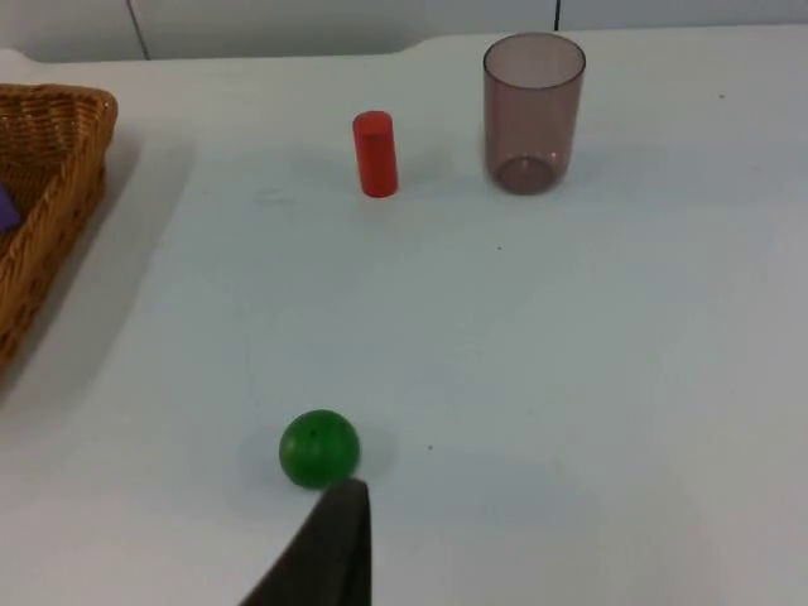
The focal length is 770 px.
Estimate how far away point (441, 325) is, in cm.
50.4
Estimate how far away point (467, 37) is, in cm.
73.1
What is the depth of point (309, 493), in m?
0.432
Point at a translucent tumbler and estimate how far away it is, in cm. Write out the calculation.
Location: (532, 114)
Endpoints: (534, 33), (534, 193)
Size in the image = 193 - 33 = 160 px
True size ≈ 11.1 cm
Distance = focal length * true size / size in the image = 770 * 11.1 / 160 = 53.4 cm
